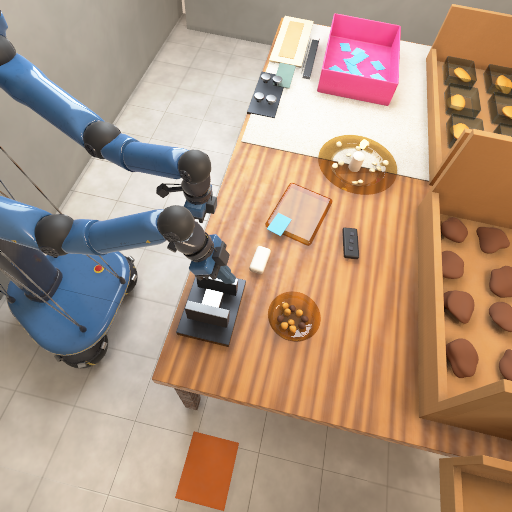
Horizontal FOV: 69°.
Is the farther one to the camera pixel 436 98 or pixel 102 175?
pixel 102 175

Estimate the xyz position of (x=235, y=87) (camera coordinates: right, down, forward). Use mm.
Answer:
(-169, -1388, 3064)

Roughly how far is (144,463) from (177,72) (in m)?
2.862

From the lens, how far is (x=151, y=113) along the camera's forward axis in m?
2.837

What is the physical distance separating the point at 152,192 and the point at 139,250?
1.472ft

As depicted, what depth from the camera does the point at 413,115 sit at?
1.897 m

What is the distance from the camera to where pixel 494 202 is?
1.448 metres

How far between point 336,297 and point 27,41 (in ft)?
6.169

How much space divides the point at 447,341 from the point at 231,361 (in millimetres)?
742

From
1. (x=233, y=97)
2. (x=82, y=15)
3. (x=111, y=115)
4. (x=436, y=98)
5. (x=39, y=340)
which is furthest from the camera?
(x=233, y=97)

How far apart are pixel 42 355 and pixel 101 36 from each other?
1.967 m

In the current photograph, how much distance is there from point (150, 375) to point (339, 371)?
1.052 m

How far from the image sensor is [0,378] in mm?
1808

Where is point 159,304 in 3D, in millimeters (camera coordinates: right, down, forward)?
(-534, 268, 2057)

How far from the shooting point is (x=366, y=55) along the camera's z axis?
211.6 cm

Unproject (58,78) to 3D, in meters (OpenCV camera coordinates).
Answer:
(-1.096, -0.985, 2.065)

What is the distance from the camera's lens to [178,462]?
1.679m

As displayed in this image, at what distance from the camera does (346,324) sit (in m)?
1.303

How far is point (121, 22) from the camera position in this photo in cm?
256.3

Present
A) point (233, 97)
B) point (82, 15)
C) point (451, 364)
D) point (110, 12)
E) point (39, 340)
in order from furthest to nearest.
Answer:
point (233, 97) > point (110, 12) > point (82, 15) > point (39, 340) > point (451, 364)

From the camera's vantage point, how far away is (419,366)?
1.235 meters

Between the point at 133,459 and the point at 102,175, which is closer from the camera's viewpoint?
the point at 133,459

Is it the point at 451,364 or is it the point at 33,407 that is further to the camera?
the point at 33,407
